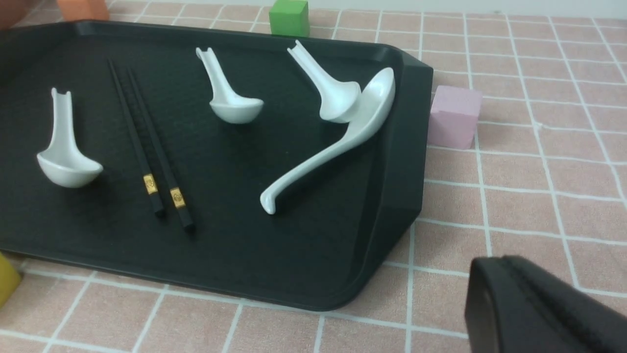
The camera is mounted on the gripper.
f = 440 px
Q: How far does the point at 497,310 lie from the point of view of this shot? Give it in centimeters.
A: The point at 497,310 sits about 8.9 centimeters away.
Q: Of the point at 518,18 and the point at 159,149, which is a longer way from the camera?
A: The point at 518,18, by depth.
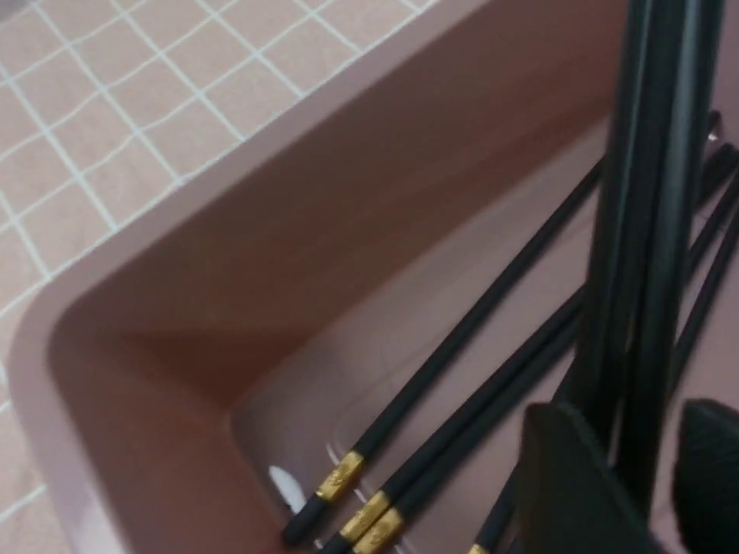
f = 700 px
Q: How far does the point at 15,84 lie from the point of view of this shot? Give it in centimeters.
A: The point at 15,84 sits about 42.7 centimeters away.
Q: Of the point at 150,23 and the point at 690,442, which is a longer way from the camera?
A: The point at 150,23, by depth.
